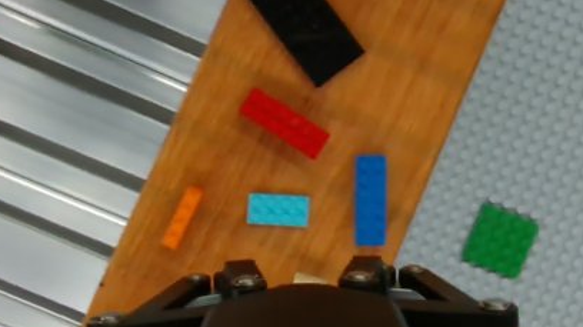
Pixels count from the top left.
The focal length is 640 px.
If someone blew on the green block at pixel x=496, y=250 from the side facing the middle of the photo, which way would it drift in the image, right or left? right
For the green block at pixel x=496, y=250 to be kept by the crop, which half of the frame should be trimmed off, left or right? left
